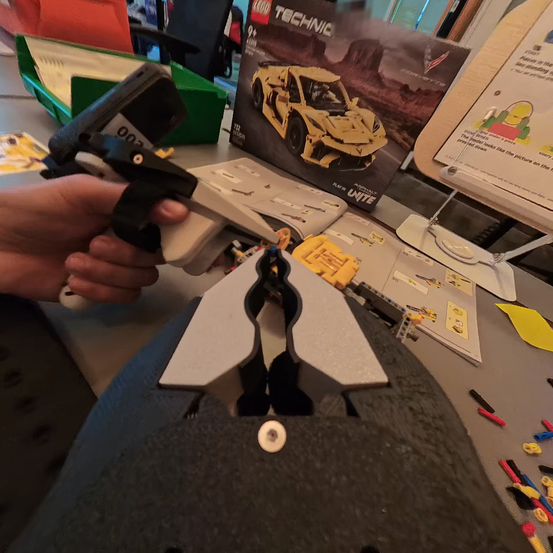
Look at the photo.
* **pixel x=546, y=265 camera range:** 2123mm
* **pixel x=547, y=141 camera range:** 309mm
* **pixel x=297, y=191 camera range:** 457mm
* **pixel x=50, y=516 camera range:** 42mm
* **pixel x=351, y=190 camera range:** 494mm
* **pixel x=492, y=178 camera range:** 337mm
